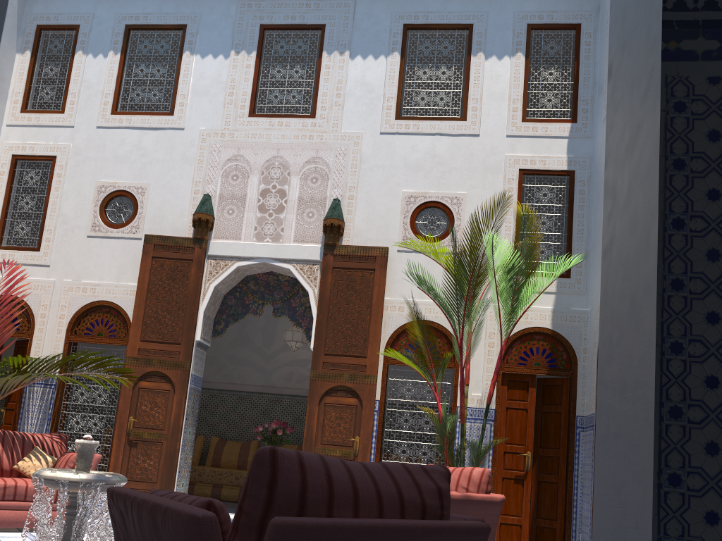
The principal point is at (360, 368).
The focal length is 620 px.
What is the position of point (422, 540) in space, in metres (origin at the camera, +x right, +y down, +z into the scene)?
(0.13, 0.37, 1.32)

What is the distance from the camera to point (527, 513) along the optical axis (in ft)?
16.3

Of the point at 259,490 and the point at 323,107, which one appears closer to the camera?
the point at 259,490

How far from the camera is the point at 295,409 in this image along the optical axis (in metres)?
7.67

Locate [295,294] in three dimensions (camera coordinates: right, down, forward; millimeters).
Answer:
(-616, -691, 5774)

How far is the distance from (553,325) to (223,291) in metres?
2.98

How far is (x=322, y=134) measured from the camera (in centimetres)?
569

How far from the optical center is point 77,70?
612 cm

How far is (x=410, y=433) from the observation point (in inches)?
293

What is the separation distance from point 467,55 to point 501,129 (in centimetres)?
80

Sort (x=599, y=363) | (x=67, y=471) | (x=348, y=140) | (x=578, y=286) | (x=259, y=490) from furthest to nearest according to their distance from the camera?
(x=348, y=140)
(x=578, y=286)
(x=67, y=471)
(x=259, y=490)
(x=599, y=363)

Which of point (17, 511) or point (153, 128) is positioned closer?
point (17, 511)

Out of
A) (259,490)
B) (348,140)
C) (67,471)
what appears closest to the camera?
(259,490)

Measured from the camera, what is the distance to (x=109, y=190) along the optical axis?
586cm

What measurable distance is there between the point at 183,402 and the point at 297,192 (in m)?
2.15

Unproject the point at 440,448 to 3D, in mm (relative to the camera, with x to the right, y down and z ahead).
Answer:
(591, 599, 4600)

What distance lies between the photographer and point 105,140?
5958 millimetres

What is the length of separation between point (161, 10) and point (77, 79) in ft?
3.53

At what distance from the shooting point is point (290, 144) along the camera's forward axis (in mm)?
5710

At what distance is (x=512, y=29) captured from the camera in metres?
5.64

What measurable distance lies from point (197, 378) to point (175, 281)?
89cm

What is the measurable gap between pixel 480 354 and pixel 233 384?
3712 millimetres

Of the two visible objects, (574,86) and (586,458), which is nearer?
(586,458)
